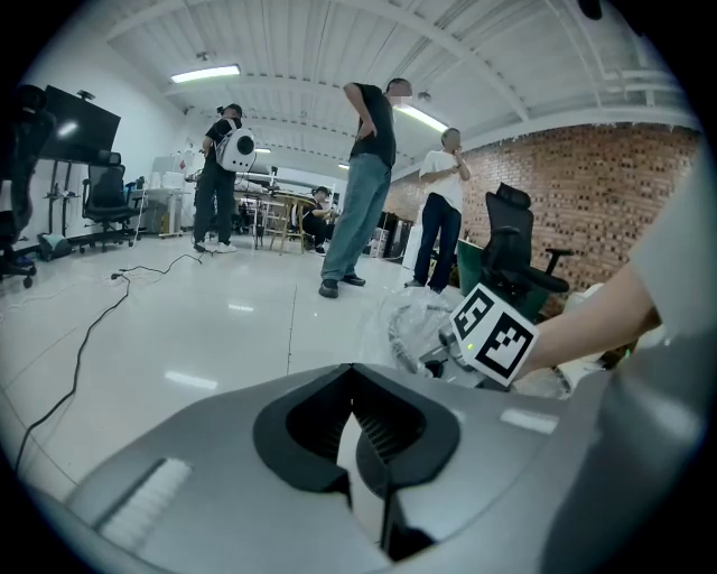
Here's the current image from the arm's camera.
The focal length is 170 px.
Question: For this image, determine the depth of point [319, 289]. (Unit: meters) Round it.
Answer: About 0.98 meters.

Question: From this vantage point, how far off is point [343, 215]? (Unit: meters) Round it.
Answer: It's 0.99 meters away.

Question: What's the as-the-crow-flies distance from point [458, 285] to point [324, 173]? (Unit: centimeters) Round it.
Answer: About 523 centimeters.

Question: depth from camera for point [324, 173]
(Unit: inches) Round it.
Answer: Depth: 196 inches.

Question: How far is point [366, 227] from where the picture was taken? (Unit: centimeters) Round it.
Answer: 120 centimeters from the camera.

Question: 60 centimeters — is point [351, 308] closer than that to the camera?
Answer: no

